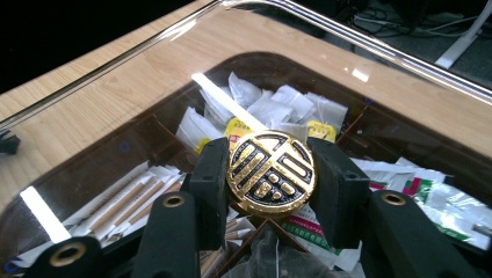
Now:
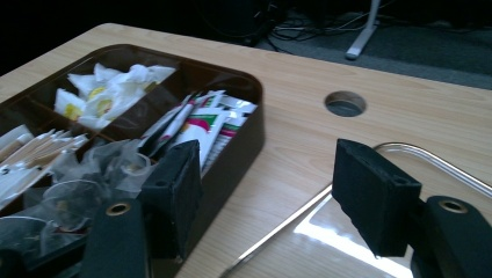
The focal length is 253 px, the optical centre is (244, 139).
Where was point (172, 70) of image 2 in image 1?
[343, 110]
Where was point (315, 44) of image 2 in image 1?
[396, 45]
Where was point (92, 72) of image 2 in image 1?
[226, 83]
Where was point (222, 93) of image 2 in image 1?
[442, 180]
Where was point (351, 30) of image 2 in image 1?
[442, 35]
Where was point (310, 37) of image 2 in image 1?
[392, 35]
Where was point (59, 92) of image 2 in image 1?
[191, 112]
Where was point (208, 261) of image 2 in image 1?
out of view
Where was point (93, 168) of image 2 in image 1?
out of view
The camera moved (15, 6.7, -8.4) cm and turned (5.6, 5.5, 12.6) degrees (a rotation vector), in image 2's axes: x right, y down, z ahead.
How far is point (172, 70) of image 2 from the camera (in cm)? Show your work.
Match in image 1: (343, 110)
Lens distortion: small
With the camera's turn undone = (343, 110) rotated by (-5.6, -5.5, -12.6) degrees = (310, 118)
Disparity in x = 310 - 172 = 138 px
Pixels from centre = 310 - 244 = 66 px
Depth = (focal length * move right - pixels from centre * move ahead) / disparity = (253 * 15 - 66 * (-8.4)) / 138 = (3795 - (-554.4)) / 138 = 4349.4 / 138 = 31.5 cm
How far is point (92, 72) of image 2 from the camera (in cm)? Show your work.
Match in image 1: (226, 83)
Lens distortion: small
With the camera's turn undone = (226, 83) rotated by (-5.6, -5.5, -12.6) degrees = (193, 116)
Disparity in x = 193 - 92 = 101 px
Pixels from centre = 193 - 244 = -51 px
Depth = (focal length * move right - pixels from centre * move ahead) / disparity = (253 * 15 - (-51) * (-8.4)) / 101 = (3795 - 428.4) / 101 = 3366.6 / 101 = 33.3 cm
